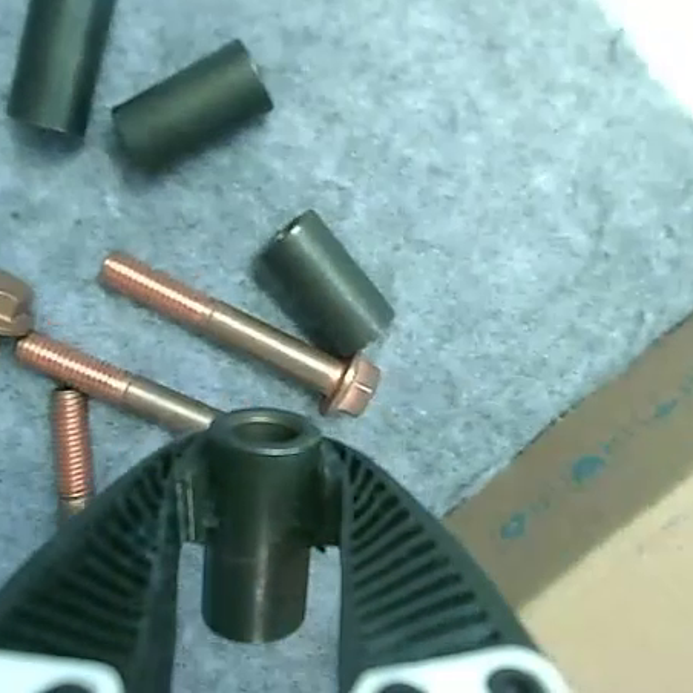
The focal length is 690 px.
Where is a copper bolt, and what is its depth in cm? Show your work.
Position in the image: (347, 382)
Opposite edges: (102, 281), (371, 396)
Size in pixels = sqrt((371 - 102)**2 + (396 - 281)**2) = 293 px
Physical size ~ 7.3 cm
Depth = focal length * physical size / size in pixels = 690 * 7.3 / 293 = 17.2 cm
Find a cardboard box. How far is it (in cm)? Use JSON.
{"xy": [623, 532], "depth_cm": 14.2}
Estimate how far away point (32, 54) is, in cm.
15.1
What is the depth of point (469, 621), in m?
0.083
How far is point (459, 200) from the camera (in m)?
0.177
